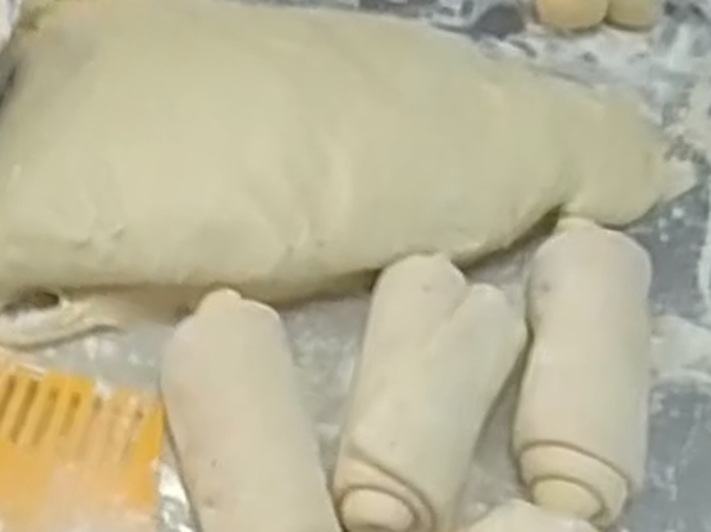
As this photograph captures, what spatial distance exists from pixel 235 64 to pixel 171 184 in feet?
0.298

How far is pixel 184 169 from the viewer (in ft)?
1.856

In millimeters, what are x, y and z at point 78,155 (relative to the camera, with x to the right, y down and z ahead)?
(-142, -57, 558)

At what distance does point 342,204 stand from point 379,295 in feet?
0.168

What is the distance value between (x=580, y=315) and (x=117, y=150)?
249 mm

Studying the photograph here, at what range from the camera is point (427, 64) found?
0.639 m

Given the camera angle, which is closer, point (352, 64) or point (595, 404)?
point (595, 404)

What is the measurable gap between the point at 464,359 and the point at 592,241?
11.5 cm

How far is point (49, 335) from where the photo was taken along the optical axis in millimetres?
555

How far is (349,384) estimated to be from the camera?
563mm

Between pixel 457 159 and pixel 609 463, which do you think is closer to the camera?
pixel 609 463

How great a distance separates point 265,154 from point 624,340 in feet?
0.669

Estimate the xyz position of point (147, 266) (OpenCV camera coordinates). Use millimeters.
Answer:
(-104, 0, 546)

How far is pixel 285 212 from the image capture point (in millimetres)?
563

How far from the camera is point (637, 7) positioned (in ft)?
2.465

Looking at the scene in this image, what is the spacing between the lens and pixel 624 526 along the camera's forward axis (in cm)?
54.9

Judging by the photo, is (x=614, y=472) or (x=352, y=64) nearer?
(x=614, y=472)

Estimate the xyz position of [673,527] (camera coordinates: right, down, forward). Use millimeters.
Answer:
(152, 126, 551)

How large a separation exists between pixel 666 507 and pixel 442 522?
0.123 meters

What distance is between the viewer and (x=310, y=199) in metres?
0.568

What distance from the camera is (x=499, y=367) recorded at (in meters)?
0.559
